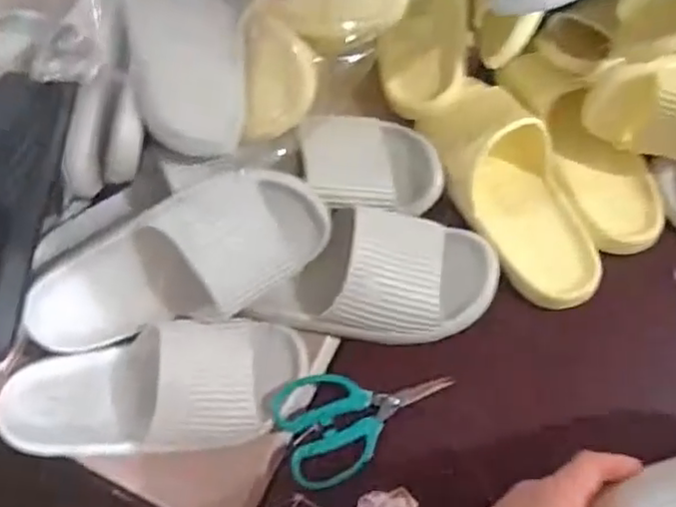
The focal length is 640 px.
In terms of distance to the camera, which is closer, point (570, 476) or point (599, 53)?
point (570, 476)

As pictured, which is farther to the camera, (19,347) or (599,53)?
(599,53)

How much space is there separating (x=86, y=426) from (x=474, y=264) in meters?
0.363

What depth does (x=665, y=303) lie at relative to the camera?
602 mm

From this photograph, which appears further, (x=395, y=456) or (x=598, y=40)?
(x=598, y=40)

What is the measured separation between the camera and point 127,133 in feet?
1.717

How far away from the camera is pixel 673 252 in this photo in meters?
0.602

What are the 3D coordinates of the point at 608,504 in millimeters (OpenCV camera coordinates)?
(150, 140, 356)

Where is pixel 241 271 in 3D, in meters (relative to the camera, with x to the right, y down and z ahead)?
(-0.078, 0.015, 0.509)

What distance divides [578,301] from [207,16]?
1.361 ft

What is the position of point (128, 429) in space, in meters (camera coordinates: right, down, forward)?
(-0.176, 0.148, 0.532)

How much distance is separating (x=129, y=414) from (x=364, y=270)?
233 mm

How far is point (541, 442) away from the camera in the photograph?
1.749ft

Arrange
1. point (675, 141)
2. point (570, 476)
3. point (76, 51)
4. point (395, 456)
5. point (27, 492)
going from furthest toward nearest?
point (27, 492), point (675, 141), point (395, 456), point (76, 51), point (570, 476)

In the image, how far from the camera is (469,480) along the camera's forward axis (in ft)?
1.739

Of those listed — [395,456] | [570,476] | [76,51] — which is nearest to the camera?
[570,476]

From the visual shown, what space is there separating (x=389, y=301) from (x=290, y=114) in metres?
0.182

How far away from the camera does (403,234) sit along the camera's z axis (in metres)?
0.560

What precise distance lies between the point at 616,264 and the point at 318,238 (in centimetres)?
28.8

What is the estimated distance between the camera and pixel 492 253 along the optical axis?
0.584 metres

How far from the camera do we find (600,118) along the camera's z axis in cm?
58.5

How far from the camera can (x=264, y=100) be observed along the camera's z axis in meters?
0.547

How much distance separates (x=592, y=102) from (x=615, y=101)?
20mm
